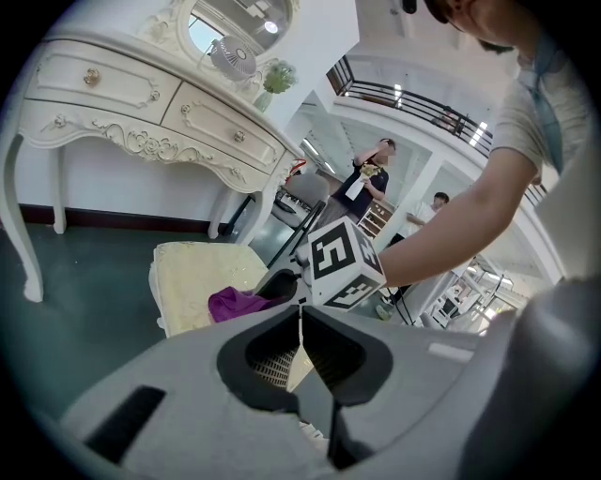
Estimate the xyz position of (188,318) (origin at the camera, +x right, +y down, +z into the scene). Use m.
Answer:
(-0.161, 0.117, 0.156)

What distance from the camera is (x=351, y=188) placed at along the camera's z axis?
1.200m

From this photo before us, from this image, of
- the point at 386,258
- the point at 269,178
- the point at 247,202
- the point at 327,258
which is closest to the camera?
the point at 327,258

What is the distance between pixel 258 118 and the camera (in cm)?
33.2

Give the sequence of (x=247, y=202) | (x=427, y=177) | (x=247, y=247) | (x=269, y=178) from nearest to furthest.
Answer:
(x=247, y=247) → (x=269, y=178) → (x=247, y=202) → (x=427, y=177)

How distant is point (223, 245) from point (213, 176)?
0.656 meters

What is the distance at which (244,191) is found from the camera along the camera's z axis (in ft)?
1.561

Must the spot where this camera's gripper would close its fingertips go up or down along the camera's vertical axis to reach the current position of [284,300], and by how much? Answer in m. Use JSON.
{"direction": "down", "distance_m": 0.036}

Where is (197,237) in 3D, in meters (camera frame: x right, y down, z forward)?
(-0.710, 0.002, 0.856)

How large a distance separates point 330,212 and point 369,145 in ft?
10.752

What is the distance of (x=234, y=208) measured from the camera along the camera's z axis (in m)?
0.993

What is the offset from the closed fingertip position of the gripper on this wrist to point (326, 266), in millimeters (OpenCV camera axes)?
(18, -23, 34)

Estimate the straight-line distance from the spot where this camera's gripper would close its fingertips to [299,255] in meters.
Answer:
0.080

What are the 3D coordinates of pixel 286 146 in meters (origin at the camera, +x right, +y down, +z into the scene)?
(-0.052, -0.344, 0.483)

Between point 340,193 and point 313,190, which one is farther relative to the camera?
point 340,193

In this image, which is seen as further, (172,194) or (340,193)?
(340,193)

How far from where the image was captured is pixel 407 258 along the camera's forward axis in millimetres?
168

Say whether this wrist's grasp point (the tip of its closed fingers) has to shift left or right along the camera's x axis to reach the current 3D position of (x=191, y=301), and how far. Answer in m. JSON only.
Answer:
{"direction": "left", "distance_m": 0.178}

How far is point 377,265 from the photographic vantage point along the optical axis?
148mm

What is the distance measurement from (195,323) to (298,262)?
175 mm

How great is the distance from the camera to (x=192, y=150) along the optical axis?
292 mm

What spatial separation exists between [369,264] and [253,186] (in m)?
0.491

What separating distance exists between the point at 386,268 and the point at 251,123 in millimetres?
489

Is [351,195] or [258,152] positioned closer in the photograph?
[258,152]

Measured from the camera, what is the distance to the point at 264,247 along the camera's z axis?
1325mm

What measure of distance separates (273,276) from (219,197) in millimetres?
861

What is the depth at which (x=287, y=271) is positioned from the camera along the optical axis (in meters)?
0.215
